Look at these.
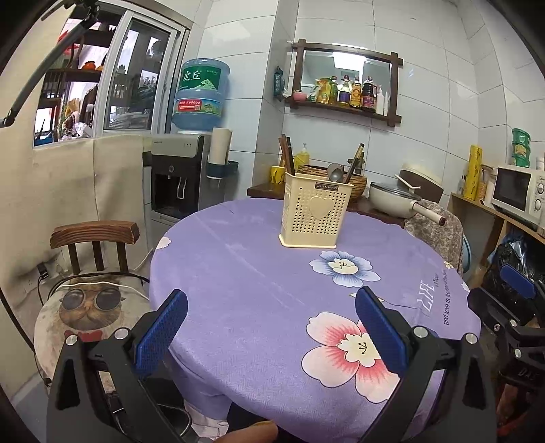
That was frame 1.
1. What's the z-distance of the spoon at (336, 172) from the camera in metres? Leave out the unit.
0.454
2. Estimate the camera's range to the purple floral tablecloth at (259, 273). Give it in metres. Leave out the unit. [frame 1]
0.347
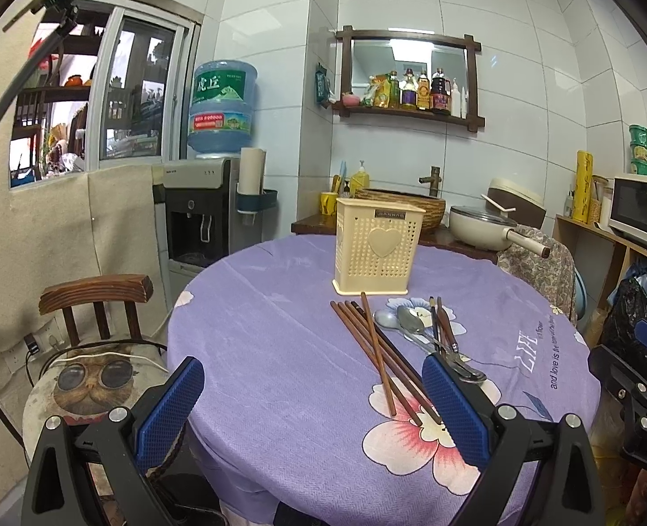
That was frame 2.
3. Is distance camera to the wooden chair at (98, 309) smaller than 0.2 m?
no
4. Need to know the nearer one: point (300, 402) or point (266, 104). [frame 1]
point (300, 402)
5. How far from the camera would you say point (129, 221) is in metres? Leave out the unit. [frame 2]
0.817
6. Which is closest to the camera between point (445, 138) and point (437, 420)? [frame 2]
point (437, 420)
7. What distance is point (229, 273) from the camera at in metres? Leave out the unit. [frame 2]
0.506
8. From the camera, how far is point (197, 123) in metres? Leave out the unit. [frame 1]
0.867
